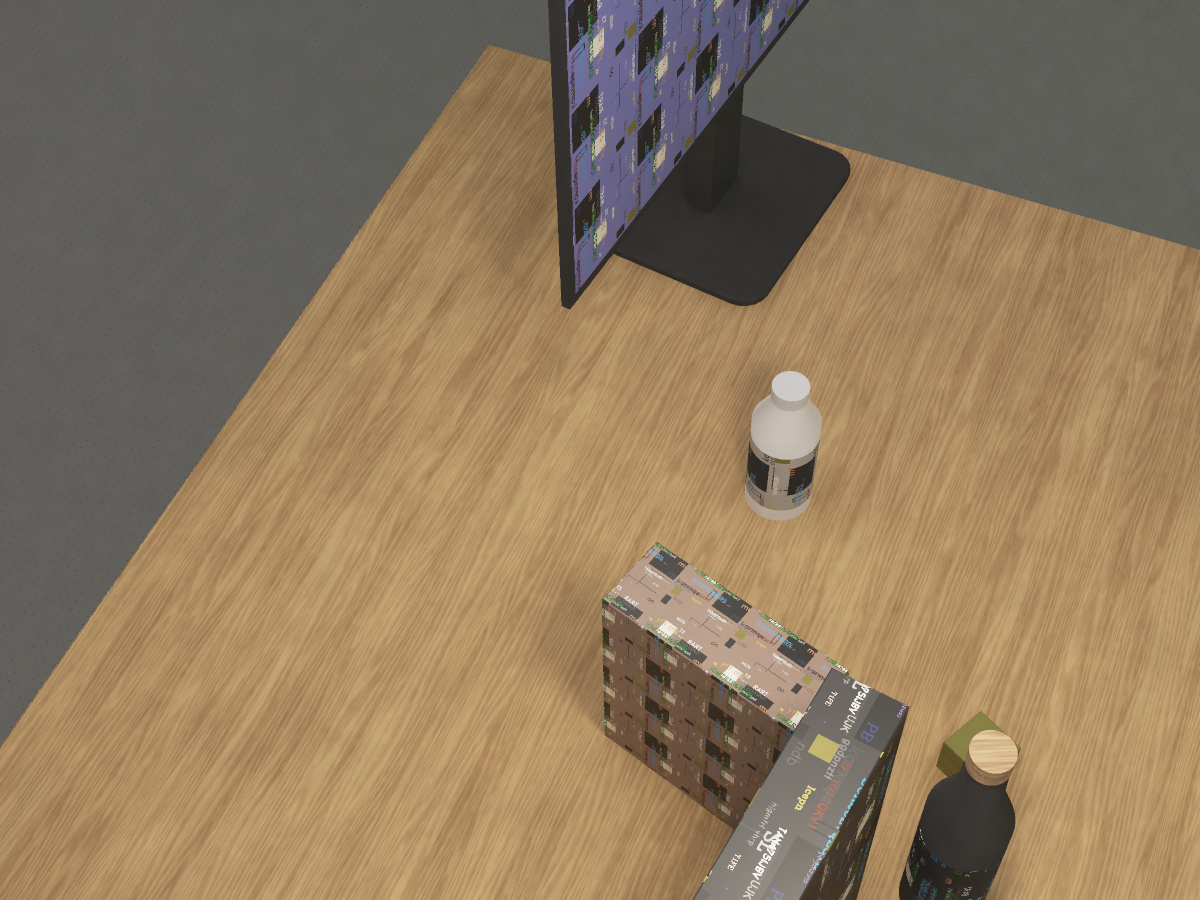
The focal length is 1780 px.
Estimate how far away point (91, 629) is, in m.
1.432
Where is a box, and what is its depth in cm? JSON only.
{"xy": [702, 681], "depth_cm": 118.8}
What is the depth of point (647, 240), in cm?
166.2
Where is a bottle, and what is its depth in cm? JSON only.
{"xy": [964, 826], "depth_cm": 115.0}
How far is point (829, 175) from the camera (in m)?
1.709
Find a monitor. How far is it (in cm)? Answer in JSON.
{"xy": [648, 125], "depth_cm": 141.4}
